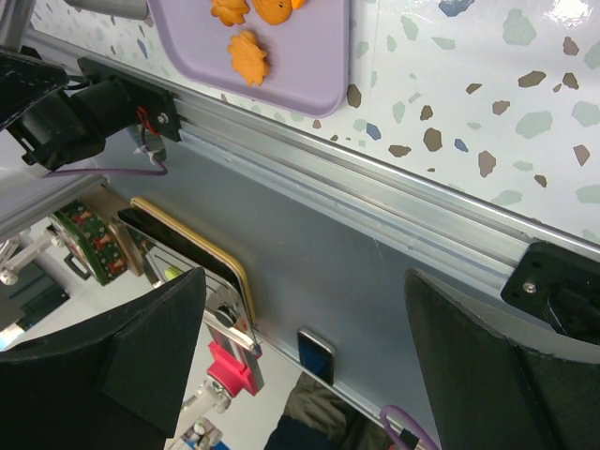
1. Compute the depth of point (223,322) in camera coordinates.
74.9 centimetres
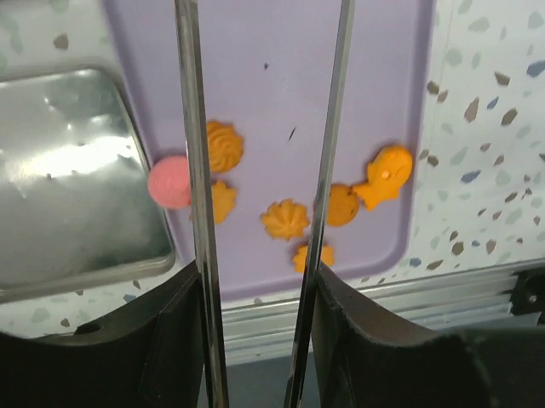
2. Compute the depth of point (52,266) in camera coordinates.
30.1 centimetres
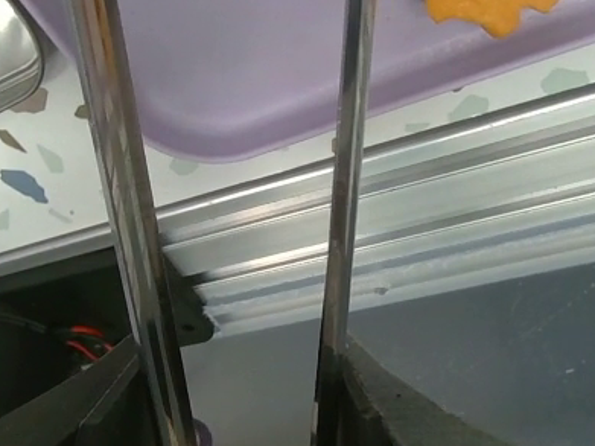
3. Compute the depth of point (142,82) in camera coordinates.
19.6 centimetres
